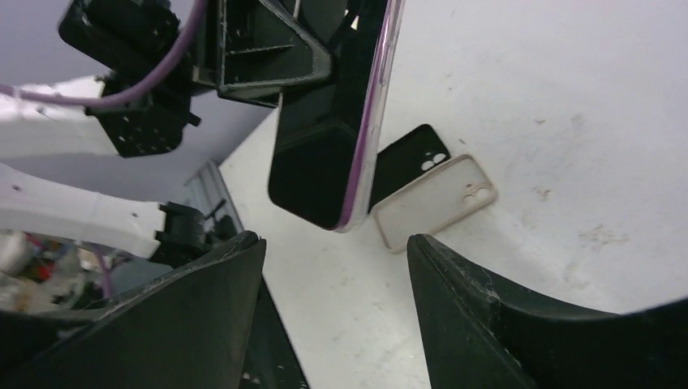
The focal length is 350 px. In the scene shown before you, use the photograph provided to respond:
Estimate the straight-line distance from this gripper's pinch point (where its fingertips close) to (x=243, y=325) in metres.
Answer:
0.050

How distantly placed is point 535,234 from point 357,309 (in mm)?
222

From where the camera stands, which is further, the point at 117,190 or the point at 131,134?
the point at 117,190

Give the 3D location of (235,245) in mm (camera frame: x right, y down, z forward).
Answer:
(-36, 18, 122)

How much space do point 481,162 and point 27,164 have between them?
0.769m

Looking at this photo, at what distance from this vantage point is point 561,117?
0.403 m

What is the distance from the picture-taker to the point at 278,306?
1.670 feet

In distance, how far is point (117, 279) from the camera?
0.790 meters

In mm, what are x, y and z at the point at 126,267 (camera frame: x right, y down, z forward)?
(-489, 168, 793)

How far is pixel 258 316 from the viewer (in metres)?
0.518

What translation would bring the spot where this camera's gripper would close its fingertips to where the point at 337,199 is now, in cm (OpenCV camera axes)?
(0.1, -1.5, 4.0)

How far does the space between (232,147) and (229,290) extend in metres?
0.746

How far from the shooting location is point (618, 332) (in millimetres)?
42

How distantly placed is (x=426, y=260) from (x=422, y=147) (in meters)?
0.390

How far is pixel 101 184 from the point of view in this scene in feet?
2.350

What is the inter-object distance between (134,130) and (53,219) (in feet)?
0.612

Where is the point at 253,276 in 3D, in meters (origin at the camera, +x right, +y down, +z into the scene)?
(-0.033, 0.031, 0.133)

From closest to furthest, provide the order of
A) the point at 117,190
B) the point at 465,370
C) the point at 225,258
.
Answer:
1. the point at 465,370
2. the point at 225,258
3. the point at 117,190

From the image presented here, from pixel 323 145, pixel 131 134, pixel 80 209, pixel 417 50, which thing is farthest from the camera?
pixel 417 50

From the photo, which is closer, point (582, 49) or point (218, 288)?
point (218, 288)

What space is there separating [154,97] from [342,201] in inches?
8.48

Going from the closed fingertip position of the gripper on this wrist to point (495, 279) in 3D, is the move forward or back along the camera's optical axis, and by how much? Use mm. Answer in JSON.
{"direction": "back", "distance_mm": 58}

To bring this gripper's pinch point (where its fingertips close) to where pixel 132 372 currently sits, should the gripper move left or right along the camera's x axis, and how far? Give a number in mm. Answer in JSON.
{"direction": "left", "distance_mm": 32}

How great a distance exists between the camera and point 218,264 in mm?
100

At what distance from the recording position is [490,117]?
17.90 inches

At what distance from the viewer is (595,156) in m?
0.366

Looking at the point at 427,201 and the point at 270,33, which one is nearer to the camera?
the point at 270,33
